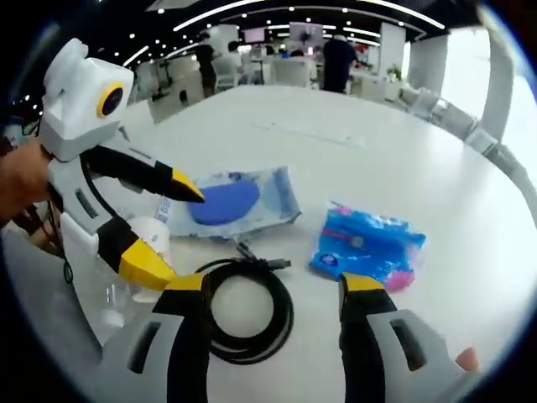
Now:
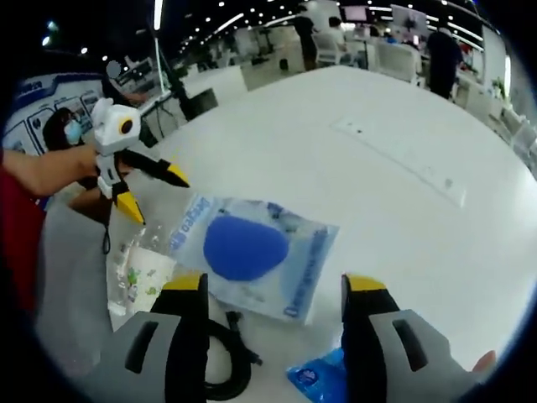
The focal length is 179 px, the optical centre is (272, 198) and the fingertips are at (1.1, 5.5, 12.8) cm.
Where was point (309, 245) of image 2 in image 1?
[272, 179]
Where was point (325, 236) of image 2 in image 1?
[280, 171]
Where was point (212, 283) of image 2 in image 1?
[213, 230]
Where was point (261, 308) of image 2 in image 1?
[263, 223]
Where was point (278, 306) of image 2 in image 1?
[274, 217]
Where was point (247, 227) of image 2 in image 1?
[222, 188]
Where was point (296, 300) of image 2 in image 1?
[285, 207]
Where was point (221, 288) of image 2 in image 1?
[221, 230]
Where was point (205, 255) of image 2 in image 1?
[195, 220]
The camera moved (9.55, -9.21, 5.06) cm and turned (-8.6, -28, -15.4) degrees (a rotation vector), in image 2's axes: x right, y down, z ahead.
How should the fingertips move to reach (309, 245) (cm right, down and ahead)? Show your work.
In image 1: (272, 179)
Lens distortion: small
Without the rotation = (272, 179) rotated by (8.6, 28, 15.4) degrees = (378, 160)
Parallax in y = 160 - 245 = -85 px
Pixels from centre = 160 - 198 = -38 px
Depth = (focal length * move down - pixels from centre * move ahead) / parallax = (179 * (-9.21) - (-38) * 5.06) / (-85) = (-1648.59 - (-192.28)) / (-85) = -1456.31 / (-85) = 17.1 cm
Right of the camera: about 3.7 cm
Down from the camera: about 4.7 cm
Offset = (right, down, depth) - fingertips = (3.7, 4.7, 17.1) - (1.1, 5.5, 12.8) = (2.6, -0.8, 4.3) cm
If I closed now, would that point be between the fingertips? no
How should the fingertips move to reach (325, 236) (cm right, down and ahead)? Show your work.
In image 1: (280, 171)
Lens distortion: small
Without the rotation = (280, 171) rotated by (8.6, 28, 15.4) degrees = (392, 153)
Parallax in y = 153 - 236 = -83 px
Pixels from centre = 153 - 198 = -45 px
Depth = (focal length * move down - pixels from centre * move ahead) / parallax = (179 * (-9.21) - (-45) * 5.06) / (-83) = (-1648.59 - (-227.7)) / (-83) = -1420.89 / (-83) = 17.1 cm
Right of the camera: about 5.3 cm
Down from the camera: about 3.8 cm
Offset = (right, down, depth) - fingertips = (5.3, 3.8, 17.1) - (1.1, 5.5, 12.8) = (4.2, -1.7, 4.3) cm
If I closed now, would that point be between the fingertips? no
